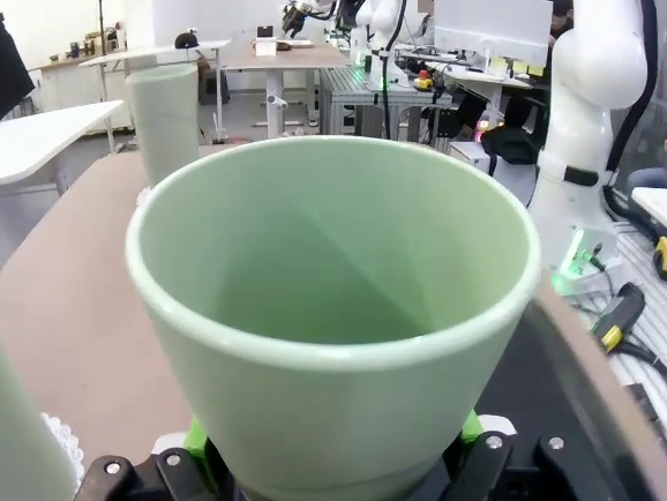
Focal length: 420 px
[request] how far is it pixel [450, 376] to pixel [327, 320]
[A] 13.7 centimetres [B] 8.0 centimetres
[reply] B
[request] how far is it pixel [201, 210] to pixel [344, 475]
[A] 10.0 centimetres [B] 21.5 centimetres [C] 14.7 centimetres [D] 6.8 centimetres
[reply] D
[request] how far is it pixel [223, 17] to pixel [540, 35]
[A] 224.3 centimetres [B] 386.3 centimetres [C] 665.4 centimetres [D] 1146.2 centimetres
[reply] B
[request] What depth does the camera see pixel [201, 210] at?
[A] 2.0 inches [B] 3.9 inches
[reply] B
